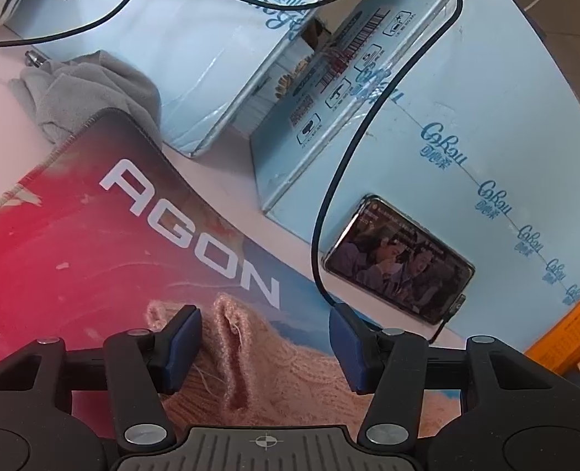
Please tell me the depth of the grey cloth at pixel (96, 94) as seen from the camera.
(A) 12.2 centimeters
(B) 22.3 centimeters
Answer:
(B) 22.3 centimeters
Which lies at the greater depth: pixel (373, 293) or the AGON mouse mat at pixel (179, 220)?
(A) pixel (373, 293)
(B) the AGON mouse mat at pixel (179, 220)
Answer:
(A) pixel (373, 293)
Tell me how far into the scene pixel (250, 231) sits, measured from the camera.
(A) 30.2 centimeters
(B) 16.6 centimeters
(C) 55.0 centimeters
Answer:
(A) 30.2 centimeters
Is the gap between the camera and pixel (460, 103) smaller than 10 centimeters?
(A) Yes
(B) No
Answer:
(B) No
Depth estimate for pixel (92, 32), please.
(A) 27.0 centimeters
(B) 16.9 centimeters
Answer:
(A) 27.0 centimeters
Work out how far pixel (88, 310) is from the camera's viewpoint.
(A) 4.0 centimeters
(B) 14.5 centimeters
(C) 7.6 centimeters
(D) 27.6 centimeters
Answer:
(B) 14.5 centimeters
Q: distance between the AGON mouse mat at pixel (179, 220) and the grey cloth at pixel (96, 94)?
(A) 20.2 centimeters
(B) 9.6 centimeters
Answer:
(B) 9.6 centimeters
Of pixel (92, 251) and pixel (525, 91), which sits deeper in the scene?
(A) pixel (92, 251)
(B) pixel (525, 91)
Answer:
(B) pixel (525, 91)
